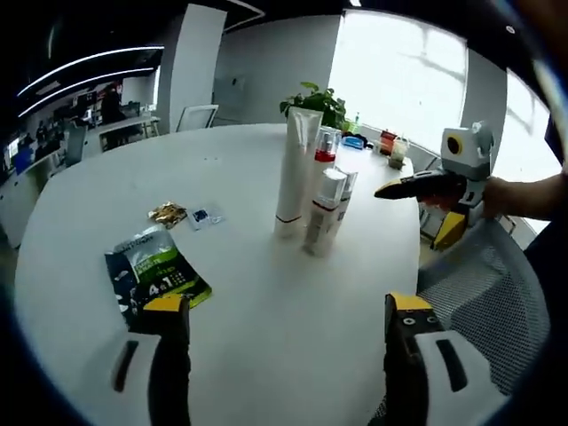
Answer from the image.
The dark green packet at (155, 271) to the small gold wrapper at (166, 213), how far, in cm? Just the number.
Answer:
13.2
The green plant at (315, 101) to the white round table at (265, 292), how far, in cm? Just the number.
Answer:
92.0
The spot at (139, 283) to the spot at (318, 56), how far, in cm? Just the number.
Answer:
289.3
